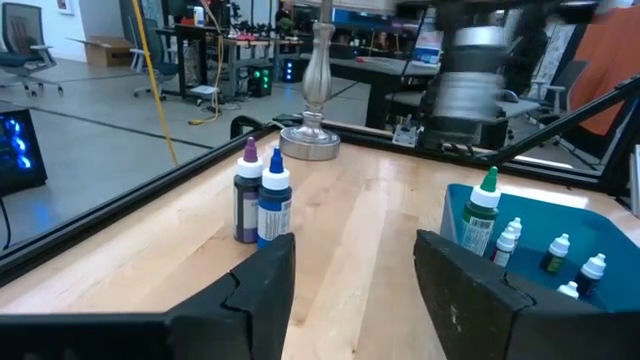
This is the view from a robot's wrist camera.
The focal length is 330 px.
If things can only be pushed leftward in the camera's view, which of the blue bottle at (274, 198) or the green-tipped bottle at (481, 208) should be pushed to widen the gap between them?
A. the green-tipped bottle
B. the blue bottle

B

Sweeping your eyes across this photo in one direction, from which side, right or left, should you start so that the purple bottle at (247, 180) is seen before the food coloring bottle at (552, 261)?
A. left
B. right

A

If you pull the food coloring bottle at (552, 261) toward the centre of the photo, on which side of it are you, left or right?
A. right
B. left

B

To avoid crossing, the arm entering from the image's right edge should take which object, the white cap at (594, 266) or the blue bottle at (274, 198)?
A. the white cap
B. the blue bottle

A

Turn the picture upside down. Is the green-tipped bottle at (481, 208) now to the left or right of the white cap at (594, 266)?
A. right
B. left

A

